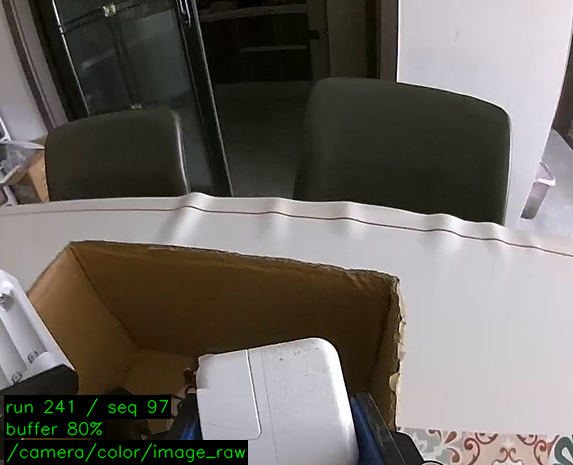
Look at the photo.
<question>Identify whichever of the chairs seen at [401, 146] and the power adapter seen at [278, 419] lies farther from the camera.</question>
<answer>The chairs</answer>
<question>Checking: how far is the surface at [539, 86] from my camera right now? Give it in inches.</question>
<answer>38.5 inches</answer>
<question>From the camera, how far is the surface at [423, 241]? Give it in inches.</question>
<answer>17.0 inches</answer>
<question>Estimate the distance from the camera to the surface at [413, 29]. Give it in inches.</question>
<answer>39.2 inches</answer>
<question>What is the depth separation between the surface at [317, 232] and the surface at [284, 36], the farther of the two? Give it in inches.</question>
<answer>92.4 inches</answer>
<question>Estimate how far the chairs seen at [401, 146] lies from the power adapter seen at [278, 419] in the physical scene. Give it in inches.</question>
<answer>23.1 inches</answer>
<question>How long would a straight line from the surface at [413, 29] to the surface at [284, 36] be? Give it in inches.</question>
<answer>83.5 inches</answer>
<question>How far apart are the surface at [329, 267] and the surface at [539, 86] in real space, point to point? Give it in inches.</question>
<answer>51.3 inches</answer>
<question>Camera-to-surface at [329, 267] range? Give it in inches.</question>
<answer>7.7 inches</answer>
